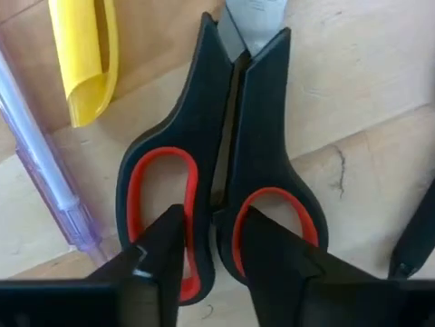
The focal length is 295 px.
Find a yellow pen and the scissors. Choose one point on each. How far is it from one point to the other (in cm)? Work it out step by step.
Yellow pen: at (88, 54), depth ≈ 7.0 cm
Scissors: at (241, 118), depth ≈ 7.7 cm
Difference in the image plane ≈ 4.1 cm
Depth difference = 7.7 - 7.0 = 0.7 cm
Straight-line distance = sqrt(difference in the image plane^2 + depth difference^2) = sqrt(4.1^2 + 0.7^2) = 4.2 cm
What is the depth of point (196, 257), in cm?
9.2
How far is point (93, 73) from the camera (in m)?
0.072
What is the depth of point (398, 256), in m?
0.097
